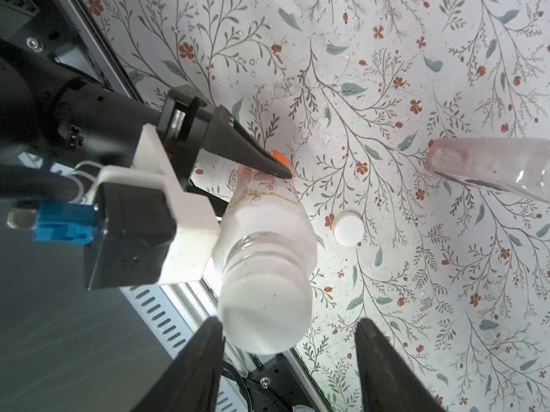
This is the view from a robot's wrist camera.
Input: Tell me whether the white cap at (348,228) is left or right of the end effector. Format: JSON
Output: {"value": "right"}
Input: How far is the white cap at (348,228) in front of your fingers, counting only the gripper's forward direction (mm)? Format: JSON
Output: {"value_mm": 203}
